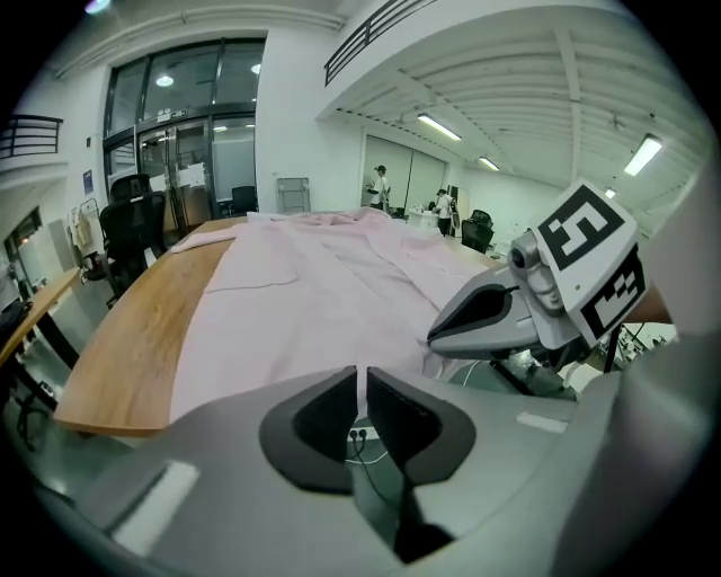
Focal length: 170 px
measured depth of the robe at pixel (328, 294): 0.8 feet
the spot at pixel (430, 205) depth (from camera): 16.9 feet
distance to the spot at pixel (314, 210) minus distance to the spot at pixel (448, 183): -4.8 feet
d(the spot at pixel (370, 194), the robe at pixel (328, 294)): 14.9 feet
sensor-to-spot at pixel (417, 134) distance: 11.8 feet
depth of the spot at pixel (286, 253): 1.1 feet
